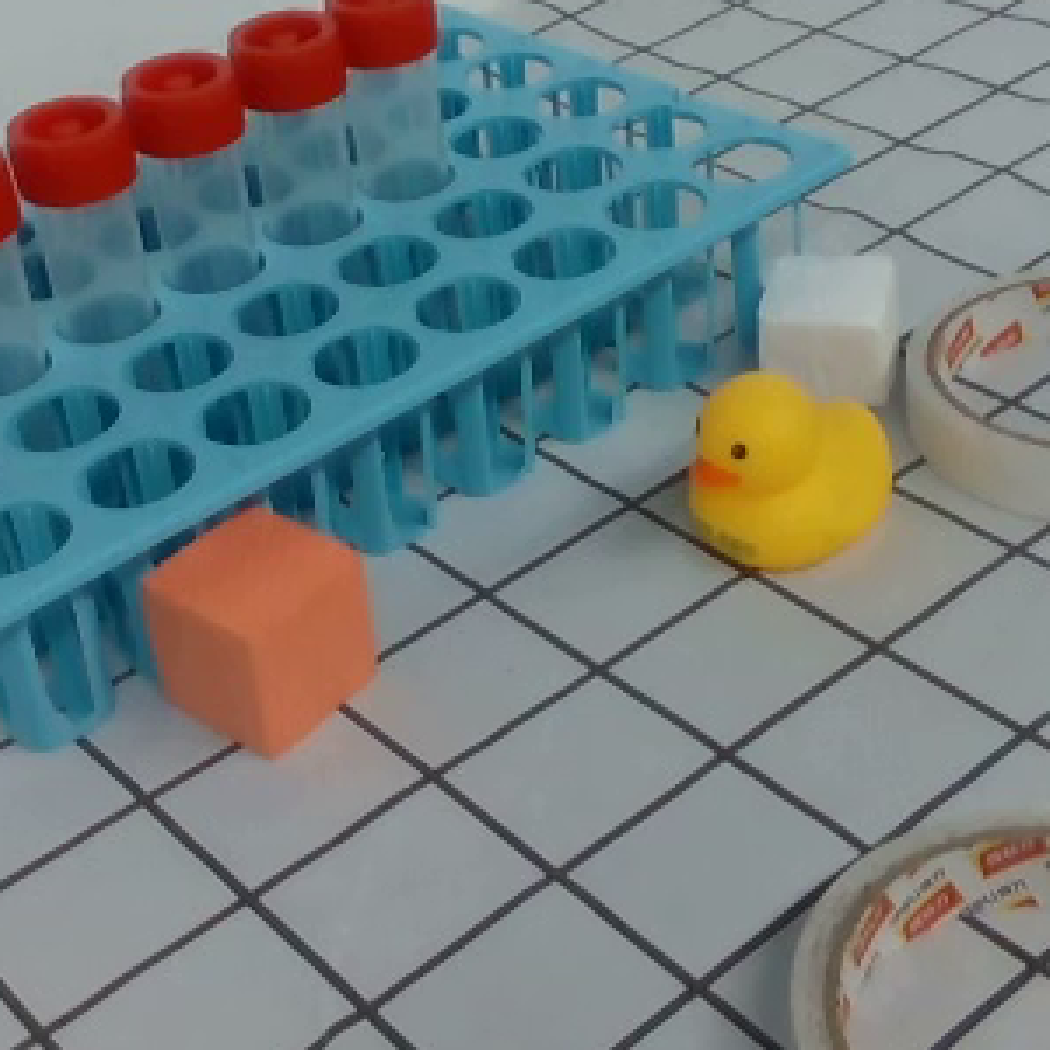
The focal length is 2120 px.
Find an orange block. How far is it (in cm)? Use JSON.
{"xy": [260, 610], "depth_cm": 44.0}
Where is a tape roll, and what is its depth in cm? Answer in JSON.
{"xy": [1037, 477], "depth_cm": 49.5}
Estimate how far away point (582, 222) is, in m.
0.540
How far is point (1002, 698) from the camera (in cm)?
44.8
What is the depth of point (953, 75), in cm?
71.2
